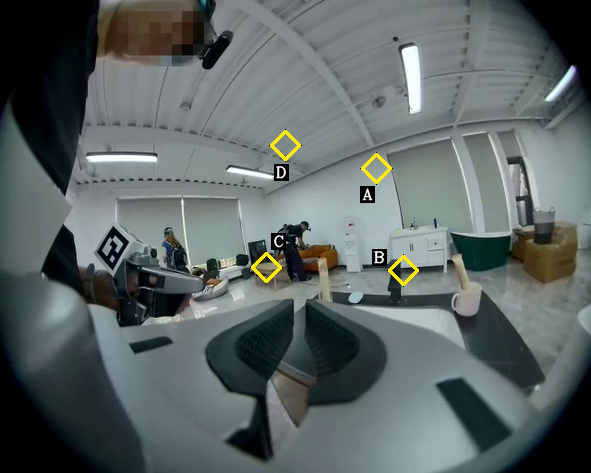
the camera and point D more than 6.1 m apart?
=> no
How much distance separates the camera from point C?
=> 3.11 m
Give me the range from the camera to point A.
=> 2.76 m
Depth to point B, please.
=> 2.32 m
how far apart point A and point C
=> 3.39 m
